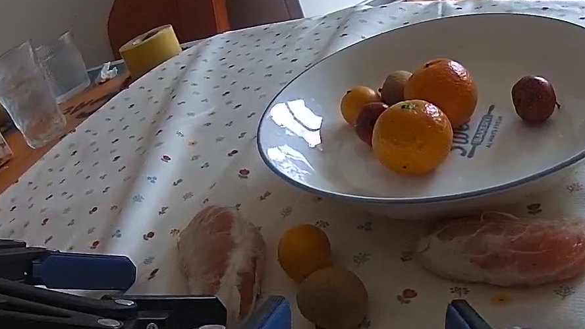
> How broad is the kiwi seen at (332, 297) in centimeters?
~2.7cm
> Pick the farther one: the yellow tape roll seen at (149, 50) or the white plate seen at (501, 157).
The yellow tape roll
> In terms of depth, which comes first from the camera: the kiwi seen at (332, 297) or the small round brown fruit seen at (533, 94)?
The kiwi
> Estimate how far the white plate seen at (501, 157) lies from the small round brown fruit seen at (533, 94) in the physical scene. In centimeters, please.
~4.1cm
